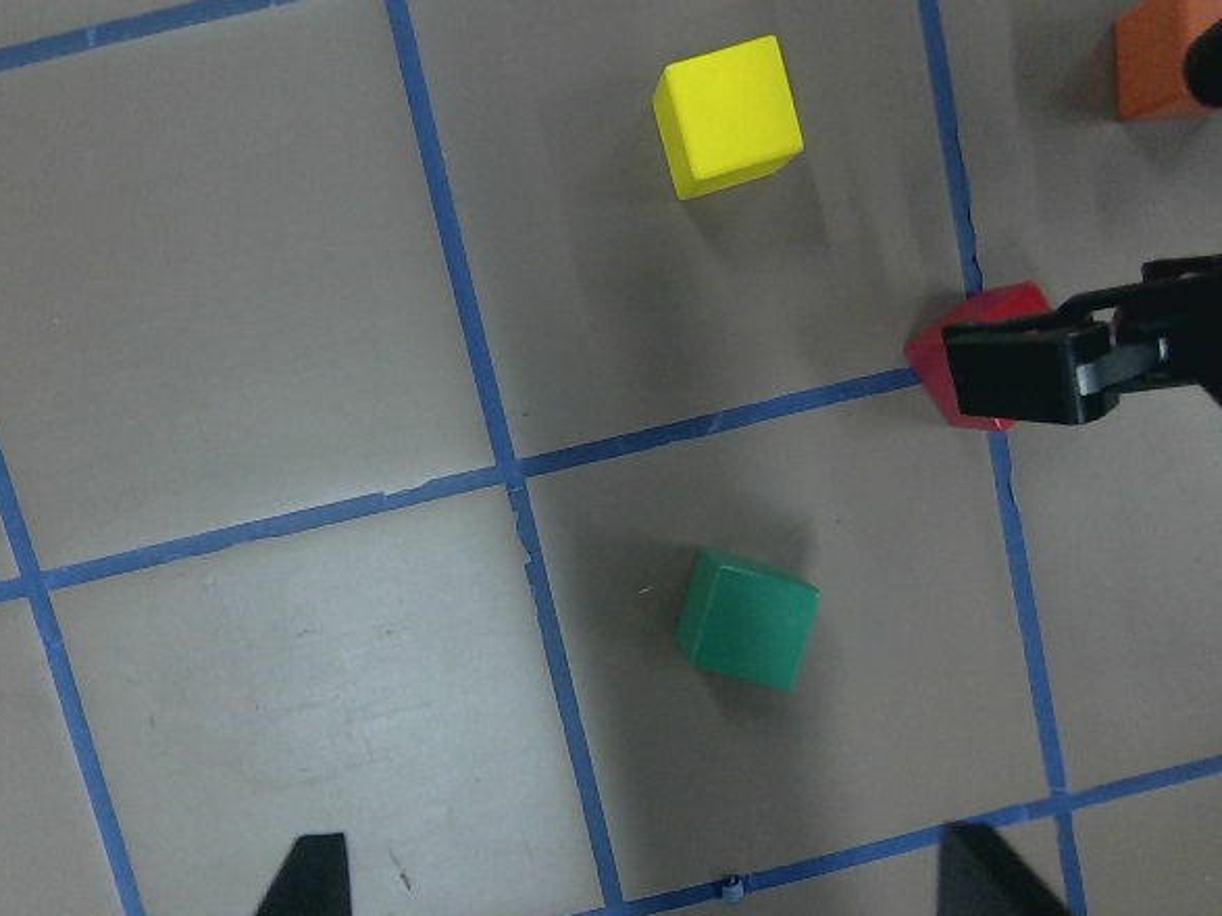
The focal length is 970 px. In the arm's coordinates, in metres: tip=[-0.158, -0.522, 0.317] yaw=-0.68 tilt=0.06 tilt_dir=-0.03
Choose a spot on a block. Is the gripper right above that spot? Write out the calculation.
Block: at (748, 619)
Going straight down, the gripper lands at: (562, 568)
Gap right in the picture ≈ 0.083 m
Gap up in the picture ≈ -0.018 m
Picture right, in the arm's axes = (cos(yaw), sin(yaw)) = (cos(-0.68), sin(-0.68)) = (0.778, -0.629)
Picture up, in the arm's axes = (-sin(yaw), cos(yaw)) = (0.629, 0.778)
Move = gap right × picture right + gap up × picture up = 0.083 × (0.778, -0.629) + (-0.018) × (0.629, 0.778) = (0.053, -0.066) m
New position = tip + move = (-0.158, -0.522) + (0.053, -0.066) = (-0.105, -0.588) m
Distance to move = √(0.053² + (-0.066)²) = 0.085 m
Lined up (within 0.02 m)? 0.085 ≥ 0.02, so no
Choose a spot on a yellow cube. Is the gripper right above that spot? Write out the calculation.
Yellow cube: at (725, 105)
Going straight down, the gripper lands at: (562, 568)
Gap right in the picture ≈ 0.071 m
Gap up in the picture ≈ 0.205 m
Picture right, in the arm's axes = (cos(yaw), sin(yaw)) = (cos(-0.68), sin(-0.68)) = (0.778, -0.629)
Picture up, in the arm's axes = (-sin(yaw), cos(yaw)) = (0.629, 0.778)
Move = gap right × picture right + gap up × picture up = 0.071 × (0.778, -0.629) + 0.205 × (0.629, 0.778) = (0.184, 0.115) m
New position = tip + move = (-0.158, -0.522) + (0.184, 0.115) = (0.026, -0.407) m
Distance to move = √(0.184² + 0.115²) = 0.217 m
Lined up (within 0.02 m)? 0.217 ≥ 0.02, so no
